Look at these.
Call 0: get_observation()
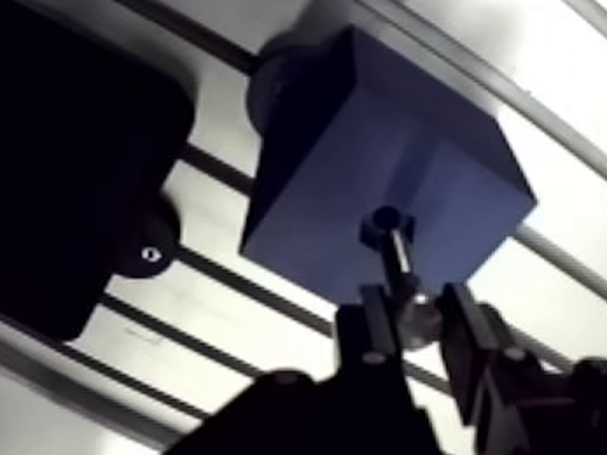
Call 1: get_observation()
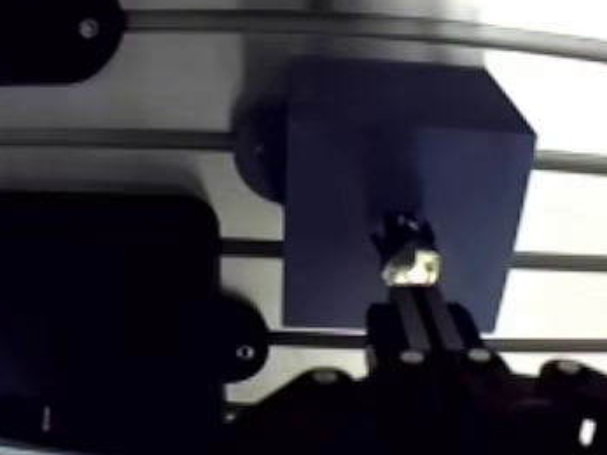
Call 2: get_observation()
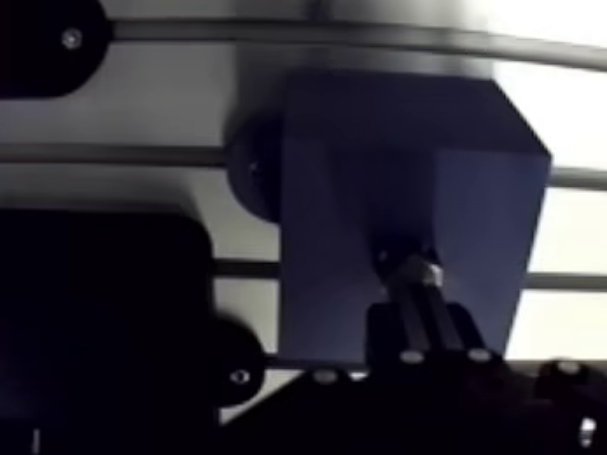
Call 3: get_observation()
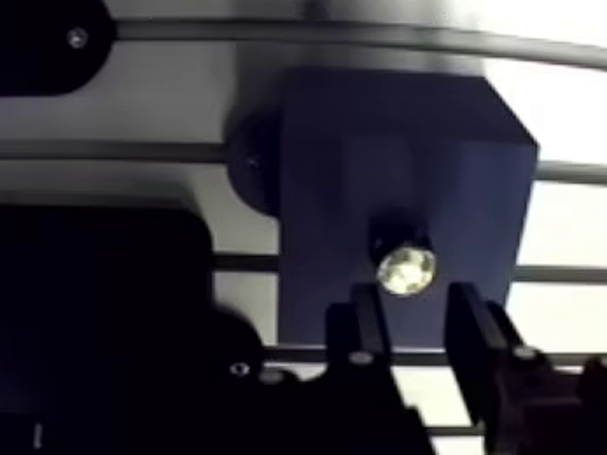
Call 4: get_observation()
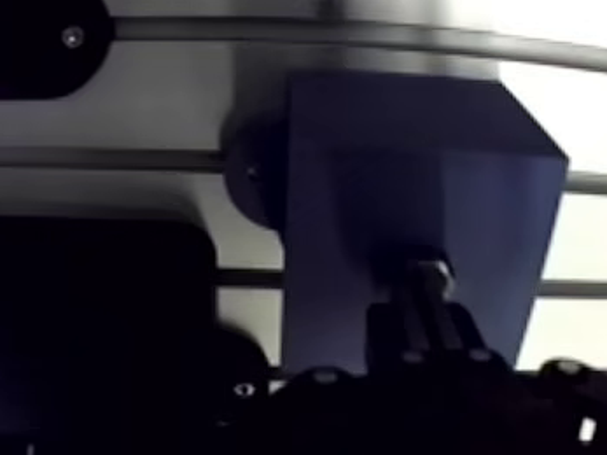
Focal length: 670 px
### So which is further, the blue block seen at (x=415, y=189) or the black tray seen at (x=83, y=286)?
the black tray

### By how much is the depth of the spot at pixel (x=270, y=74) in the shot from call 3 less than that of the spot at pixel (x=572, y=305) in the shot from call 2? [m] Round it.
0.04 metres

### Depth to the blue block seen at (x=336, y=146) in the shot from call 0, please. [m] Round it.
0.21 metres

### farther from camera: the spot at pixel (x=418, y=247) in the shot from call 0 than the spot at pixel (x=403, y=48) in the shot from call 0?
no

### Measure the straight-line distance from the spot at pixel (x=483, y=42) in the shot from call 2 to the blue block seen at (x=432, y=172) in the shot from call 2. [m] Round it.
0.08 metres

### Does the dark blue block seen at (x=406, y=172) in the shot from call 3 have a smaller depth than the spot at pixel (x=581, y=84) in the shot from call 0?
yes

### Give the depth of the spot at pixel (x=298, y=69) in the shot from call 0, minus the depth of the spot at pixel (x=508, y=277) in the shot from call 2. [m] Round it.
0.06 metres

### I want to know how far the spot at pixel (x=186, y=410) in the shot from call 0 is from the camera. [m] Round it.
0.39 metres

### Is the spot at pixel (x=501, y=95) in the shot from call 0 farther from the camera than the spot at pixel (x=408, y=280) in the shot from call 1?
yes

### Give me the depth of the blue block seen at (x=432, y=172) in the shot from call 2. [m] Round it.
0.18 metres

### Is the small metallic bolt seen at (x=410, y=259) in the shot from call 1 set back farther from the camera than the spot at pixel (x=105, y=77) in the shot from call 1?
no

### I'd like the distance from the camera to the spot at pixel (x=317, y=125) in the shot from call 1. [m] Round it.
0.19 metres

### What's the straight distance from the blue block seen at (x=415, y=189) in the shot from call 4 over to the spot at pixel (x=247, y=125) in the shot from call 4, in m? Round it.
0.09 metres

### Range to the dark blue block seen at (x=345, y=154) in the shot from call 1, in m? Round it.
0.19 metres

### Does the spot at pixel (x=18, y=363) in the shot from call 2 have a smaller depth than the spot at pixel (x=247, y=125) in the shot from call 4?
no

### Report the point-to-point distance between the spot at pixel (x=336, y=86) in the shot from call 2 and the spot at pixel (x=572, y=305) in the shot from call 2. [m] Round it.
0.15 metres

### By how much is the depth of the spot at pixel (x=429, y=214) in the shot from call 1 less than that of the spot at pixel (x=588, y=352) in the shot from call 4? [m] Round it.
0.09 metres

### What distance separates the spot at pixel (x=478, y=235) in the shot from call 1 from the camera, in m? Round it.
0.21 metres

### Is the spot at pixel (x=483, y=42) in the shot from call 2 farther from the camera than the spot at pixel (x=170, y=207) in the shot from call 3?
no

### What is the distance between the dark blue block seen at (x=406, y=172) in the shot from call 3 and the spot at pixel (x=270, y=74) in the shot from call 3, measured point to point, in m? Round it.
0.08 metres

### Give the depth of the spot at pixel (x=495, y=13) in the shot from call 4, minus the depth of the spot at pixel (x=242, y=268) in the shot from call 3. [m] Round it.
-0.08 metres

